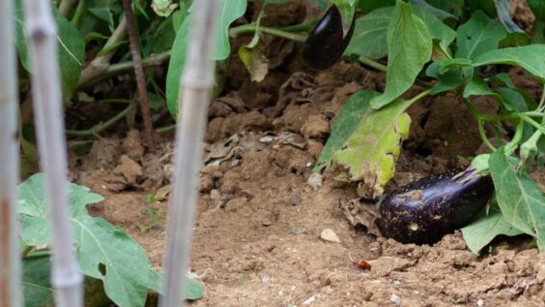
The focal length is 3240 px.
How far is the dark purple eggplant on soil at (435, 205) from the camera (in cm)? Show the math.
Opposite edges: (378, 229), (493, 184)
Actual size ≈ 13.9 cm
Apparent size = √((493 - 378)² + (229 - 184)²) = 123 px
Distance = focal length × actual size / apparent size = 3240 × 13.9 / 123 = 366.1 cm
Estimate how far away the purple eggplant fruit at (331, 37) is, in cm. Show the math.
Opposite edges: (341, 13), (306, 65)
Actual size ≈ 7.1 cm
Apparent size = √((341 - 306)² + (65 - 13)²) = 63 px
Distance = focal length × actual size / apparent size = 3240 × 7.1 / 63 = 365.1 cm
